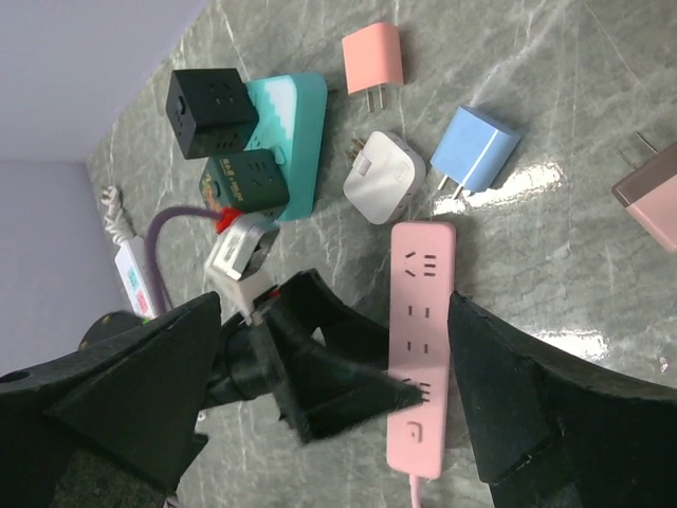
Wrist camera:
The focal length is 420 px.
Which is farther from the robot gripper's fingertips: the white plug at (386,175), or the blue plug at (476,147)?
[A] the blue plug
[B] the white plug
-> B
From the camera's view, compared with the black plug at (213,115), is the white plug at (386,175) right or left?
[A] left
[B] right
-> B
